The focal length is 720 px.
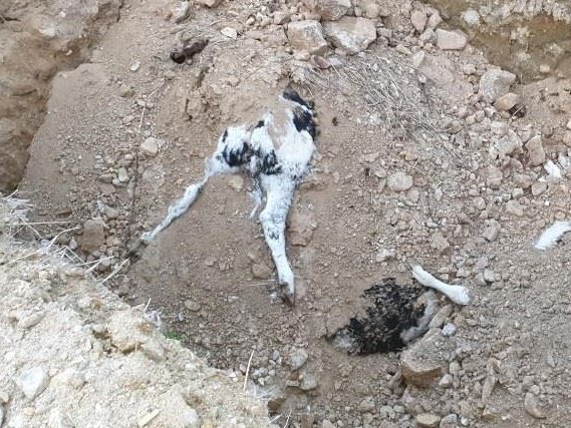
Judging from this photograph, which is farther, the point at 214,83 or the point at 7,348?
the point at 214,83

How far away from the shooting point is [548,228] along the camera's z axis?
3.85 metres

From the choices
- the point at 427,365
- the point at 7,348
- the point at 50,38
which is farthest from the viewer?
the point at 50,38

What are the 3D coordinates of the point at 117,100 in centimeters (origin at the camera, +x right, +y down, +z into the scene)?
(-94, -64, 405)

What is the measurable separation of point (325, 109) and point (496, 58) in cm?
125

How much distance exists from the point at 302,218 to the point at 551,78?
6.01 ft

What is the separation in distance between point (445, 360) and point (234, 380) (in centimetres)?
152

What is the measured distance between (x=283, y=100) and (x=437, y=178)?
953 millimetres

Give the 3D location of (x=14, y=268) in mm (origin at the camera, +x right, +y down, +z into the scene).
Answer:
(-877, 175, 2349)

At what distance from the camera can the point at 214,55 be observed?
405 centimetres

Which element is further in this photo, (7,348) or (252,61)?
(252,61)

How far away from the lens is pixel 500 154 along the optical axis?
4.07 m

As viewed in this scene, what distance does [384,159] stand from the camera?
394 centimetres

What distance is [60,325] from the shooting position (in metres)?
2.19

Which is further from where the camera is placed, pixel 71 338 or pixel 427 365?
pixel 427 365

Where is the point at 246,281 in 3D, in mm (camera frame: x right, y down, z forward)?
(-202, 347, 3717)

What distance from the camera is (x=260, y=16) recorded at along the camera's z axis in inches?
166

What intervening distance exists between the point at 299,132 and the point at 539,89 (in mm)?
1591

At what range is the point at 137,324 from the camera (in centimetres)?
225

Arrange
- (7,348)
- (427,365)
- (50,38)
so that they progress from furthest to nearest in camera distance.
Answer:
(50,38)
(427,365)
(7,348)

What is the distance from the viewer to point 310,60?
13.2ft

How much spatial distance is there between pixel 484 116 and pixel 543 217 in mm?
707

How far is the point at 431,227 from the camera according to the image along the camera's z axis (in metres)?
3.85
